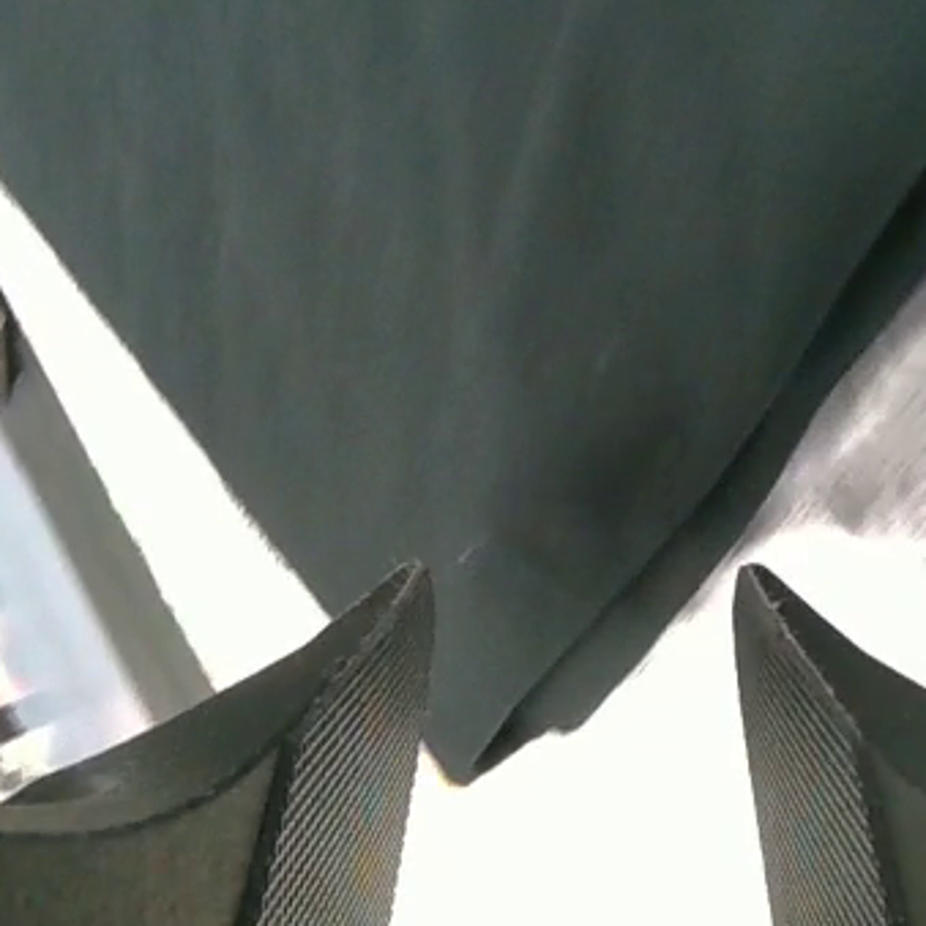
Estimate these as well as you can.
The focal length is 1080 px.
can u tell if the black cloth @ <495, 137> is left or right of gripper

left

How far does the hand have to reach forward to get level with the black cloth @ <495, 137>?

~64mm

